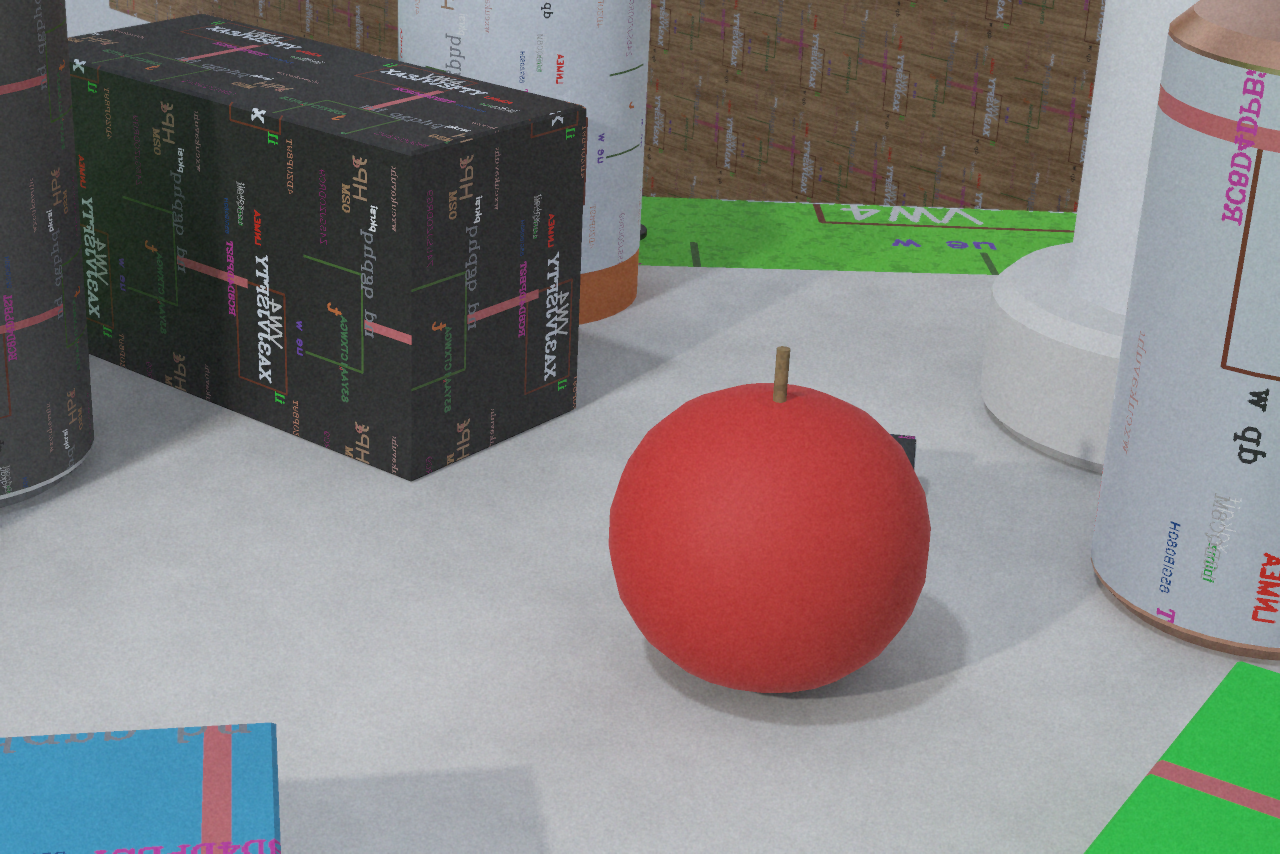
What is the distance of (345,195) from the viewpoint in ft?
1.474

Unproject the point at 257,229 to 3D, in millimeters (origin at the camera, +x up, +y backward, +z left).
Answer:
(46, -471, 89)

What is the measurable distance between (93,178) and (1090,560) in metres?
0.258

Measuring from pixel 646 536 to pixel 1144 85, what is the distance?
183 mm

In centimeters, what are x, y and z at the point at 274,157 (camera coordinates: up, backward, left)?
(6.1, -46.0, 8.3)

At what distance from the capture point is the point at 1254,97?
36.6cm

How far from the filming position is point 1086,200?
49.3 centimetres

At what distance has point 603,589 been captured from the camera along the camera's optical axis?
42.1 cm

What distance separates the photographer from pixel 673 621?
36.5cm

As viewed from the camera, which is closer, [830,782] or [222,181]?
[830,782]

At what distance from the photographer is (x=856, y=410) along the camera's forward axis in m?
0.378

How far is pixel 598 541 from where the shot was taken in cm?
44.1

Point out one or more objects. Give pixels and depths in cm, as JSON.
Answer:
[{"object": "box", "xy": [329, 237], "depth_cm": 45.6}]

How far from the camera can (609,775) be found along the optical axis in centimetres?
35.7

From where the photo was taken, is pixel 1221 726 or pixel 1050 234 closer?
pixel 1221 726

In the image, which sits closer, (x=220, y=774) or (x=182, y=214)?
(x=220, y=774)

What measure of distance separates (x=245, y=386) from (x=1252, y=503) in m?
0.237

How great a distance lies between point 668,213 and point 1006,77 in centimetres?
267.0
